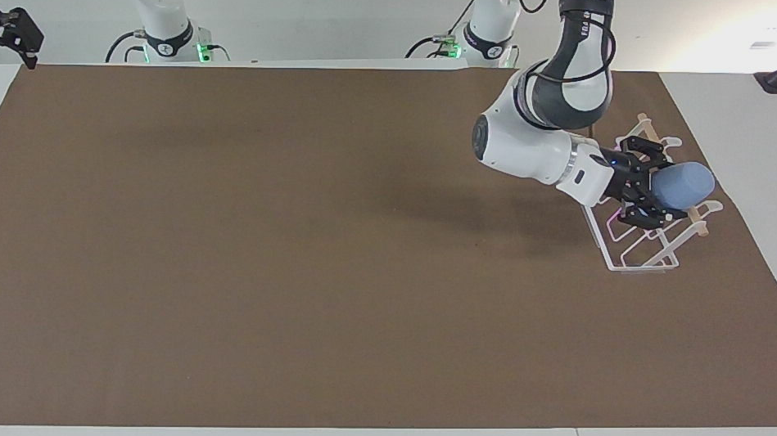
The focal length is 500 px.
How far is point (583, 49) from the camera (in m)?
0.659
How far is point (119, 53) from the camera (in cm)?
145.0
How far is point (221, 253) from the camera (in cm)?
95.0
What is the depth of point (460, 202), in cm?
102.6
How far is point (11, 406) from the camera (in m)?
0.793
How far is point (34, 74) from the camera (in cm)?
121.3
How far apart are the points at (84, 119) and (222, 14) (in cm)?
86.8
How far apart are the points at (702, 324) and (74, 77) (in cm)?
139.6
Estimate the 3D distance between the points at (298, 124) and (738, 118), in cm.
103.2
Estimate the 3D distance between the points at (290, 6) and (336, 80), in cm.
73.9
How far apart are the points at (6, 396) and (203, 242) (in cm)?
38.7
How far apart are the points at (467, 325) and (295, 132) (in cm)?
53.4
